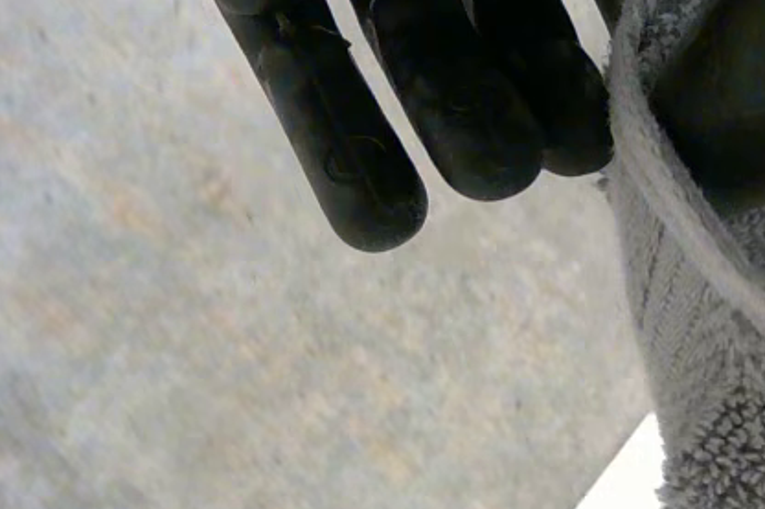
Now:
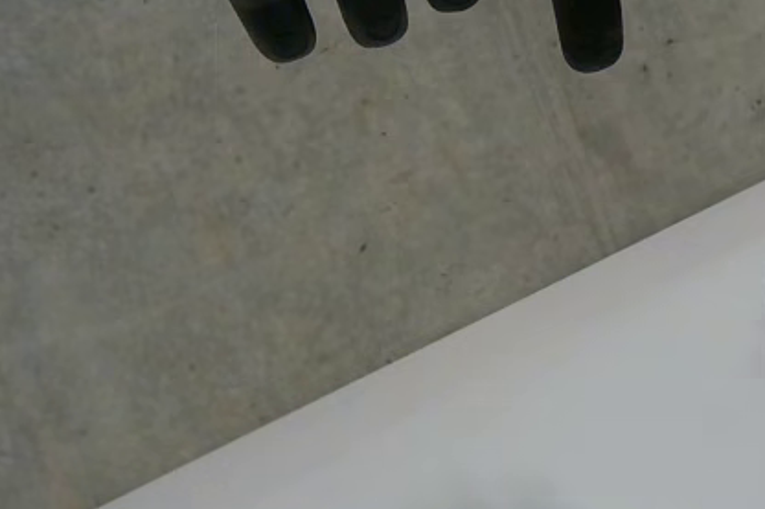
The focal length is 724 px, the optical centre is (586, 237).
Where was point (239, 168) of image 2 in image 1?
[388, 384]
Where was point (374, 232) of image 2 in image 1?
[521, 387]
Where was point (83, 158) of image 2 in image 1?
[260, 437]
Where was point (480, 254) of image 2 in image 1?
[618, 363]
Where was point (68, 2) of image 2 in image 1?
[196, 309]
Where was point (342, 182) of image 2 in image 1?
[477, 356]
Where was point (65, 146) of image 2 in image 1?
[242, 433]
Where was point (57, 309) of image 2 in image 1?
out of view
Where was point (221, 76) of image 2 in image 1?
[340, 312]
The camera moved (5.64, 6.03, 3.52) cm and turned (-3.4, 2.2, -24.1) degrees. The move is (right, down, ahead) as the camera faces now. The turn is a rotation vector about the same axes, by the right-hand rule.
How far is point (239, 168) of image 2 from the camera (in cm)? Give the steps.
In image 1: (388, 384)
Lens distortion: small
With the camera's turn undone = (388, 384) rotated by (3.4, -2.2, 24.1) degrees = (326, 243)
Disparity in x = 326 - 239 = 87 px
Pixels from centre = 326 - 586 = -260 px
Depth = (focal length × move right - pixels from centre × move ahead) / disparity = (724 × 5.64 - (-260) × 3.52) / 87 = (4083.36 - (-915.2)) / 87 = 4998.56 / 87 = 57.5 cm
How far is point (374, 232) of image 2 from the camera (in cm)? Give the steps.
In image 1: (521, 387)
Lens distortion: small
With the camera's turn undone = (521, 387) rotated by (3.4, -2.2, 24.1) degrees = (448, 300)
Disparity in x = 448 - 374 = 74 px
Pixels from centre = 448 - 586 = -138 px
Depth = (focal length × move right - pixels from centre × move ahead) / disparity = (724 × 5.64 - (-138) × 3.52) / 74 = (4083.36 - (-485.76)) / 74 = 4569.12 / 74 = 61.7 cm
